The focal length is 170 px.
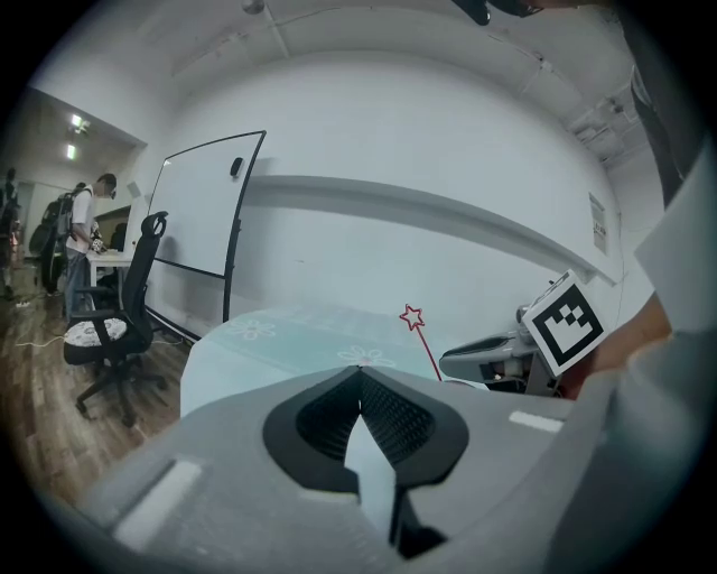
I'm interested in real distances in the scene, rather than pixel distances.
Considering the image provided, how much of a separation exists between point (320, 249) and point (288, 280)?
30.2 cm

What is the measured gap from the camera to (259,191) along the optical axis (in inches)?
41.41

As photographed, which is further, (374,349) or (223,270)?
(223,270)

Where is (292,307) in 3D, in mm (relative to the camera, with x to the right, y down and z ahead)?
(-329, 112, 797)

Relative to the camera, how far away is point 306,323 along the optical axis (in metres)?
0.64

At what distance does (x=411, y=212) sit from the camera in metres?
1.01

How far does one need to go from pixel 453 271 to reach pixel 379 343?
0.75 metres

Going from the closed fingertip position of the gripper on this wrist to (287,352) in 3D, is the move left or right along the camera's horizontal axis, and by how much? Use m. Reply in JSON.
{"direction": "left", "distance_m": 0.196}

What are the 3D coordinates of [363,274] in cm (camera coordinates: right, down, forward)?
(2.3, -6.8, 104.5)

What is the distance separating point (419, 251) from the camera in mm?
1019

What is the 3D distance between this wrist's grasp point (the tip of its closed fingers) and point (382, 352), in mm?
439

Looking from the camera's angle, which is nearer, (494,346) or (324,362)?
(494,346)

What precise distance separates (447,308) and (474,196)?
2.351 ft

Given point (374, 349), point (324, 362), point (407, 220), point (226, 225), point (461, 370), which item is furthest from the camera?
point (407, 220)

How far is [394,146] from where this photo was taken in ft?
2.73

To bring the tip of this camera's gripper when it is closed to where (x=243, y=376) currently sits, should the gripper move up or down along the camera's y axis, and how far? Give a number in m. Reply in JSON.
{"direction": "down", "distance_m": 0.126}

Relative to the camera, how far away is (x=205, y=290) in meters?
1.12

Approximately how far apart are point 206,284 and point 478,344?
1.71m

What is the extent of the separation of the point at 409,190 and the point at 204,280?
167.1 centimetres

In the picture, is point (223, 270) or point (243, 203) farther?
point (243, 203)

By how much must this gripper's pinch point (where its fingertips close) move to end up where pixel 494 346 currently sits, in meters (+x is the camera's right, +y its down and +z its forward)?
(0.170, 0.029, 0.072)

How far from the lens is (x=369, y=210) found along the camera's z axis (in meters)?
1.02

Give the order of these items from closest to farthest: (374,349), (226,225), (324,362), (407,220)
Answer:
(324,362) < (374,349) < (226,225) < (407,220)

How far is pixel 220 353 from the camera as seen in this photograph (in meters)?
0.31

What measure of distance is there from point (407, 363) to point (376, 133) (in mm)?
1221

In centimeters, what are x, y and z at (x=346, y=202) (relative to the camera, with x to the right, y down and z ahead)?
(-8.4, -53.5, 102.7)

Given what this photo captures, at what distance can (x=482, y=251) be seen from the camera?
995 mm
